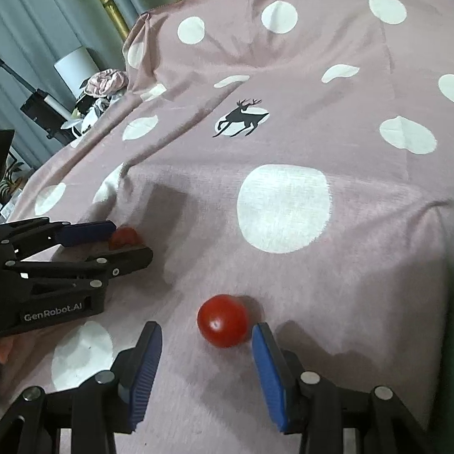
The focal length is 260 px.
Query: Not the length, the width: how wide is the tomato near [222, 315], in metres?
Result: The tomato near [222, 315]: about 0.03 m.
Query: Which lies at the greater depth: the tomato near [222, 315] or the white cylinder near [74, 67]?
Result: That's the white cylinder.
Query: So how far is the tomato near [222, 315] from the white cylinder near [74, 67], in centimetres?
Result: They're about 121 cm apart.
